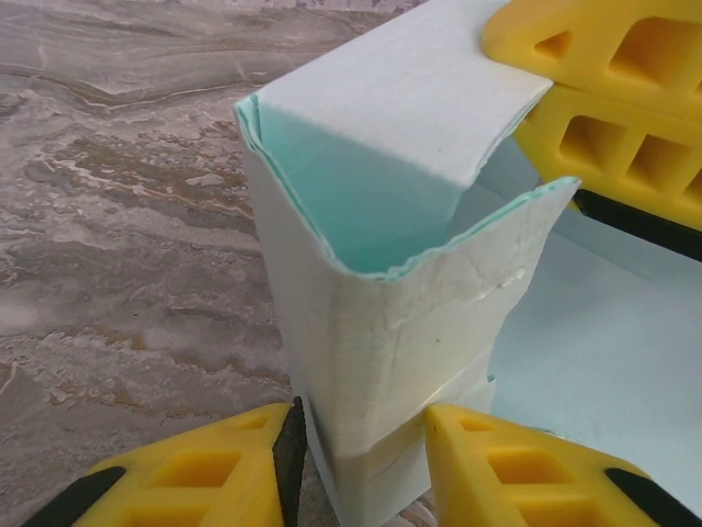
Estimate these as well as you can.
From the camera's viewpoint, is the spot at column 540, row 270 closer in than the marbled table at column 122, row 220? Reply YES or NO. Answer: NO
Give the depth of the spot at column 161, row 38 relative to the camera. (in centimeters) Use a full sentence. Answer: The range from the camera to the spot at column 161, row 38 is 27.9cm.
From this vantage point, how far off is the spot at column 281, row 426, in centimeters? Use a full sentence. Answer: From the viewpoint of this photo, the spot at column 281, row 426 is 7.7cm away.
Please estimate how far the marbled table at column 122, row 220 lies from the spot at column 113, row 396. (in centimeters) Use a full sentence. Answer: The distance of the marbled table at column 122, row 220 from the spot at column 113, row 396 is about 7.6cm.
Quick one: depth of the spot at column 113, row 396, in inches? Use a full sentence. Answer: Seen from the camera, the spot at column 113, row 396 lies at a depth of 5.0in.
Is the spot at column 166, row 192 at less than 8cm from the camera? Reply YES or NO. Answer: NO
